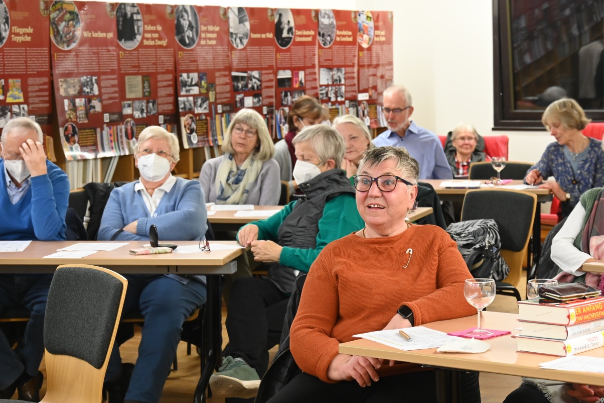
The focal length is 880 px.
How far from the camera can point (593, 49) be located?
28.8 feet

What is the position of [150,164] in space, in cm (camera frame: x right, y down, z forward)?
(-83, -21, 483)

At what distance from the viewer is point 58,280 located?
3.28 metres

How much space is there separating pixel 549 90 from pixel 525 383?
680 cm

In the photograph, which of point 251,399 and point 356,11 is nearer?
point 251,399

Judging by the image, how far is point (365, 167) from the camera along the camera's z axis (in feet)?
10.1

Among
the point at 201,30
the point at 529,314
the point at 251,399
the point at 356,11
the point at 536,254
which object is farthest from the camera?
the point at 356,11

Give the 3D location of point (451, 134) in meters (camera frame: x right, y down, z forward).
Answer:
(1.47, -0.66, 8.61)

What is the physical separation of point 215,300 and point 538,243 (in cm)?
275

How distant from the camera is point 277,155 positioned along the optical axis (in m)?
7.11

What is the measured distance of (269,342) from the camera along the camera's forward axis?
4.21m

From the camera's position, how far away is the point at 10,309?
4473 millimetres

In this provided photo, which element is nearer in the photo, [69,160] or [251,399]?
[251,399]

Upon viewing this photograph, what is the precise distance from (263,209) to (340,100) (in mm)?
3348

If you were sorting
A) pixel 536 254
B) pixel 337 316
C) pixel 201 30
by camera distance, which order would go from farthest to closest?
pixel 201 30 > pixel 536 254 > pixel 337 316

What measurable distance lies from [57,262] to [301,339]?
1710 millimetres

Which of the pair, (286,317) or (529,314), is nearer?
(529,314)

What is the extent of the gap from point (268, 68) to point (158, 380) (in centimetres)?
466

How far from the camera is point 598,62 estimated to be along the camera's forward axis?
8.75 metres

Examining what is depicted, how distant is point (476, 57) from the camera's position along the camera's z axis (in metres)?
9.49

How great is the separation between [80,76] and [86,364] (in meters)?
4.09

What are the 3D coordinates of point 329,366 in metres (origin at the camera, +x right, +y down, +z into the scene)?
(0.09, 0.51, 2.70)

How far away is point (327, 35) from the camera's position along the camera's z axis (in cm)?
874
